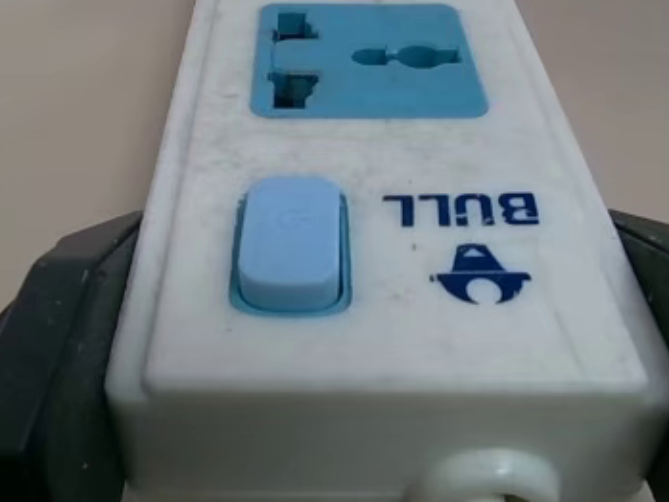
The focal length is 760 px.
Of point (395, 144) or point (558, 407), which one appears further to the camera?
point (395, 144)

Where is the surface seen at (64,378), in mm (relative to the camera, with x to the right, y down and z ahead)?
(-23, 11, 64)

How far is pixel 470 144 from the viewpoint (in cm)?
9.6

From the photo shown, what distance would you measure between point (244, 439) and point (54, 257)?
0.089 ft

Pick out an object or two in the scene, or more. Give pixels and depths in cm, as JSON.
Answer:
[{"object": "blue switch", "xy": [294, 242], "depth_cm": 7.9}]

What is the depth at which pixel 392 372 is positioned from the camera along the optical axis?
7.3 cm

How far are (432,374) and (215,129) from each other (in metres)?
0.043

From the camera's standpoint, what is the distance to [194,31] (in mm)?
114

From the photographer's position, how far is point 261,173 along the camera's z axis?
9.0 cm

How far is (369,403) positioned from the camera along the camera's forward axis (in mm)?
73

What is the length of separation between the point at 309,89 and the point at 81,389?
0.188ft

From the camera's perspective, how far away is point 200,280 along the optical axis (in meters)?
0.078

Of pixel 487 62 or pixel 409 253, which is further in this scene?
pixel 487 62

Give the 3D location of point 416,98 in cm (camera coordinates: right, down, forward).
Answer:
(1.1, -2.1, 10.3)

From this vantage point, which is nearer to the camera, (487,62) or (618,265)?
(618,265)

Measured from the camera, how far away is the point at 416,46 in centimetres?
11.2

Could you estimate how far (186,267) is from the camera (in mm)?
80

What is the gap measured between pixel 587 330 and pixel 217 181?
1.72 inches
